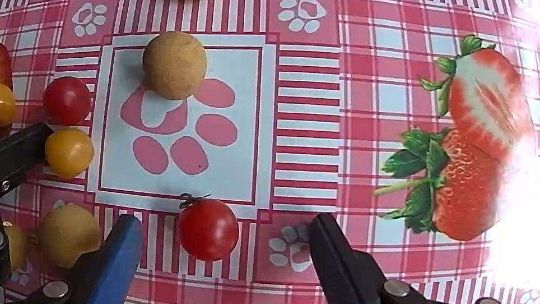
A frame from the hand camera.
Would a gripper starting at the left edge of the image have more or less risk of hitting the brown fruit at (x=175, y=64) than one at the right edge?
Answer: More
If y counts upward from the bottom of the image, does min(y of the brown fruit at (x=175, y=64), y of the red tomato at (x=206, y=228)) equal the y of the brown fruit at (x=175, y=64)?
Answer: No
